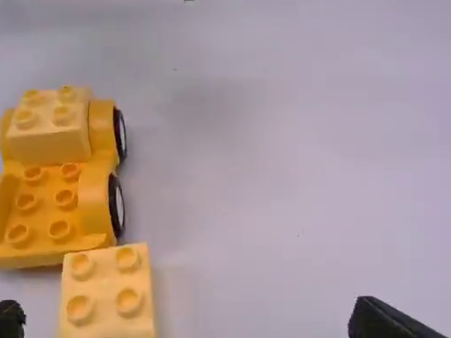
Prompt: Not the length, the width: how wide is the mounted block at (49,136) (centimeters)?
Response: 3.4 centimeters, roughly.

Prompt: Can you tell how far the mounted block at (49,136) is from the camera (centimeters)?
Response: That's 15.2 centimeters.

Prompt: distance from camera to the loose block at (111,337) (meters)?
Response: Around 0.113 meters.

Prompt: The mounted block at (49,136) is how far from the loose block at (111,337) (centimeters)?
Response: ~9.0 centimeters

